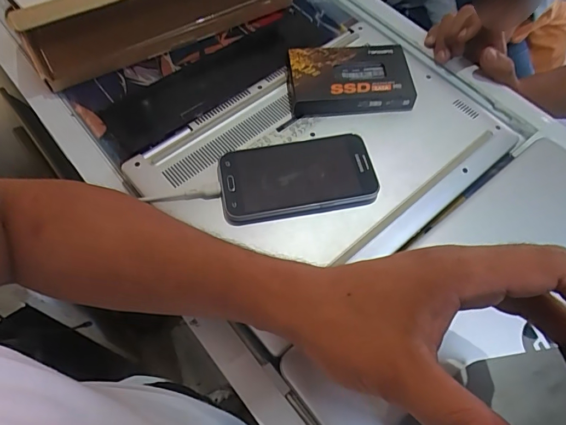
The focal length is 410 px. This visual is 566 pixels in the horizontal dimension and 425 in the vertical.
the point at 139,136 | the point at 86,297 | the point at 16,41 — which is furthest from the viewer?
the point at 16,41

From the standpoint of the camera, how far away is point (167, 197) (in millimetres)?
340

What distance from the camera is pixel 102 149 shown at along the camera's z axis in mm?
386

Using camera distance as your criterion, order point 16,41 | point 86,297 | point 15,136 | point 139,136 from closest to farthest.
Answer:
1. point 86,297
2. point 139,136
3. point 16,41
4. point 15,136

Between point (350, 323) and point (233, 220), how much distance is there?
16.3cm

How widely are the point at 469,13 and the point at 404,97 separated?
0.129 metres

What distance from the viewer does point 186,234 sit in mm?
274

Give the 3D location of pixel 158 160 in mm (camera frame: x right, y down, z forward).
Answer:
(-108, -45, 357)

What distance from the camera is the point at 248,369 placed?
30.6 cm

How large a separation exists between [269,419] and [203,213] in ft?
0.549

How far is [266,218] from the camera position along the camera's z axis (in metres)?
0.337

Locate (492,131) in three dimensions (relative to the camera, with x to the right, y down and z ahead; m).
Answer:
(0.195, -0.075, 0.385)

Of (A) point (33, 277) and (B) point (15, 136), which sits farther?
(B) point (15, 136)

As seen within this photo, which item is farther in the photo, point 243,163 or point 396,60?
point 396,60

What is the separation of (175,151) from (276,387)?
211 mm

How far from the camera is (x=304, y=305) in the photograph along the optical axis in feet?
0.695

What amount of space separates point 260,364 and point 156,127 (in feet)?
0.783

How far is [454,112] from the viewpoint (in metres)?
0.393

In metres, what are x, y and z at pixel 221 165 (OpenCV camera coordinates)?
(-0.052, -0.040, 0.350)

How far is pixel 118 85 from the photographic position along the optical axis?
1.372 feet

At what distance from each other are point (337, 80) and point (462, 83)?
162 millimetres

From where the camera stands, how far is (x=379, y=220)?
34.1 centimetres

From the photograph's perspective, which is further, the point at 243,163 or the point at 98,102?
the point at 98,102
